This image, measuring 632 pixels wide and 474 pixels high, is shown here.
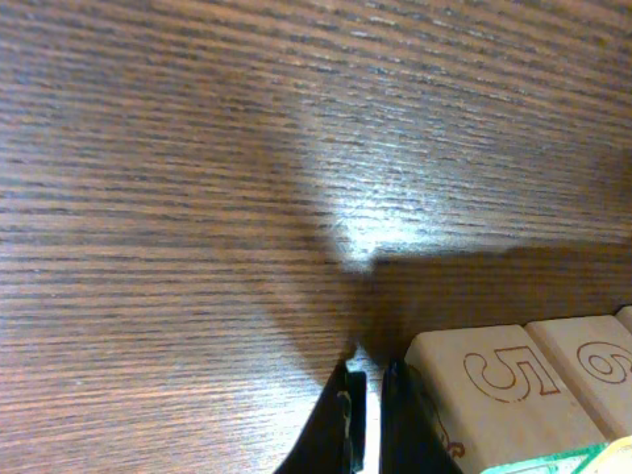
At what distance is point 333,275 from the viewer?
7.7 cm

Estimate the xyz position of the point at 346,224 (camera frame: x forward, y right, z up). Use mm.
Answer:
(71, 5, 2)

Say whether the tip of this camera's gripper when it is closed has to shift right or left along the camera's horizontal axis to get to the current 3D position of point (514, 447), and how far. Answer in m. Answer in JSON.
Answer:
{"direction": "right", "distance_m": 0.027}

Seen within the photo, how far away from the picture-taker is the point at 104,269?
67mm

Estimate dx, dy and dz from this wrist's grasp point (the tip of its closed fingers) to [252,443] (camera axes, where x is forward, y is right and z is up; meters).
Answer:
(0.008, -0.023, -0.015)

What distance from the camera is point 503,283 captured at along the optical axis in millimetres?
89

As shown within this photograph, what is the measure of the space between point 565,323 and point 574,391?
1.8cm

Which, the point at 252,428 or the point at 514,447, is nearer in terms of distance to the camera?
the point at 514,447

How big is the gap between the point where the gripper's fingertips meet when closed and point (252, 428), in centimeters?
2.5

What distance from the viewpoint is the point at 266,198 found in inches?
2.55

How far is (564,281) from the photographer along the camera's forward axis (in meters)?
0.093

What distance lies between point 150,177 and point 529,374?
0.082 metres

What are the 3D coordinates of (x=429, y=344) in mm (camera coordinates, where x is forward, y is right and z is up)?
(89, 24, -23)

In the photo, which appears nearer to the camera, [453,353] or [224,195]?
[224,195]

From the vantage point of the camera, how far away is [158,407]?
0.288 feet

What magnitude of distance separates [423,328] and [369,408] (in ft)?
0.080

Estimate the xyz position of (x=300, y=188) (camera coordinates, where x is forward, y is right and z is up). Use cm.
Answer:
(6.5, -0.2, 0.7)

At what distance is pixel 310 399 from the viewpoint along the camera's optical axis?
0.321 ft

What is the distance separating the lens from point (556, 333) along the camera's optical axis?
96 mm

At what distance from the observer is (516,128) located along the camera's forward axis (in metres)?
0.066

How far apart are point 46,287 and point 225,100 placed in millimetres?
39

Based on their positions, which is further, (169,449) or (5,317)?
(169,449)

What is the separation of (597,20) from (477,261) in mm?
45
